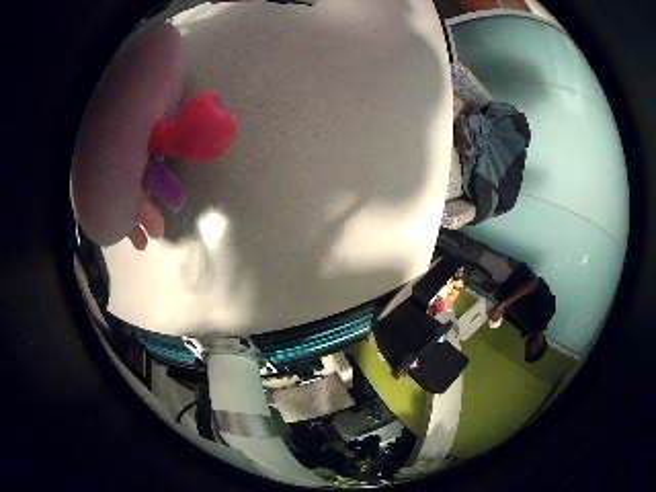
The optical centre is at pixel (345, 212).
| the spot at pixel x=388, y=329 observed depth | 699 mm |
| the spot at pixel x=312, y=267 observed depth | 139 mm |
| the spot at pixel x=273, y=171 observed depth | 102 mm |
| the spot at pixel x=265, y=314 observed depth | 129 mm |
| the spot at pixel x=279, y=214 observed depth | 112 mm |
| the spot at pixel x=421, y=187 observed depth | 179 mm |
